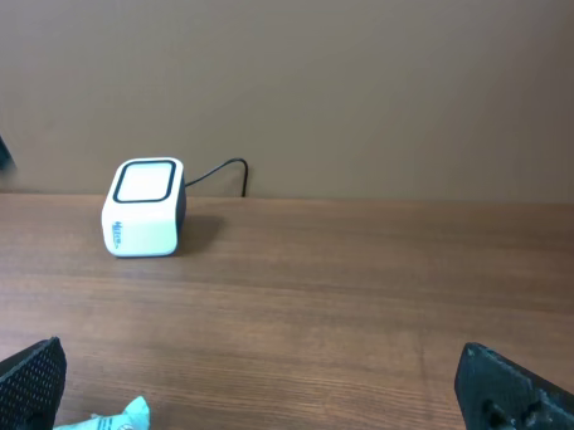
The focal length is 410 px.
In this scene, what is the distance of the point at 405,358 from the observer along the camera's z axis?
0.337m

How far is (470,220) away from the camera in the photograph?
55.5 centimetres

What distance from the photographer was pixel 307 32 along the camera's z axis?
0.530m

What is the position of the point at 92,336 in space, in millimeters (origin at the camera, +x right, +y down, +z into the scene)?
(-178, 111, 363)

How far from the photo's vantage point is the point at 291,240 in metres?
0.515

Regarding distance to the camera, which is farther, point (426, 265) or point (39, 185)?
point (39, 185)

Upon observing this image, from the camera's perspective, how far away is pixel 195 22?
53.7cm

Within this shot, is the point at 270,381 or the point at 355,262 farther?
the point at 355,262

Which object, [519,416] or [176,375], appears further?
[176,375]

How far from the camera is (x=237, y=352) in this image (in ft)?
1.131

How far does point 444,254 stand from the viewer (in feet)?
1.571

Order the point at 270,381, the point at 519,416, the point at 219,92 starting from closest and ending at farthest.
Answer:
the point at 519,416, the point at 270,381, the point at 219,92

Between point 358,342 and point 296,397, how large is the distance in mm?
79

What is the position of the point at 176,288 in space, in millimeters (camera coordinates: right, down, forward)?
(-117, 78, 427)

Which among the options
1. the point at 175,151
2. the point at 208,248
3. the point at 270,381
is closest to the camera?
the point at 270,381

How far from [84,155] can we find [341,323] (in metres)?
0.501

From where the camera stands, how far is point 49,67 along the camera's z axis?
0.582m

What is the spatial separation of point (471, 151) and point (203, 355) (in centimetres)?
45.4

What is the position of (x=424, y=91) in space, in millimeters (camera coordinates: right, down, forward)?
(181, -164, 550)

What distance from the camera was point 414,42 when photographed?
524mm

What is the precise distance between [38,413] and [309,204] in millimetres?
540

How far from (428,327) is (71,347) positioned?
0.318 metres

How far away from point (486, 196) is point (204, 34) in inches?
18.14
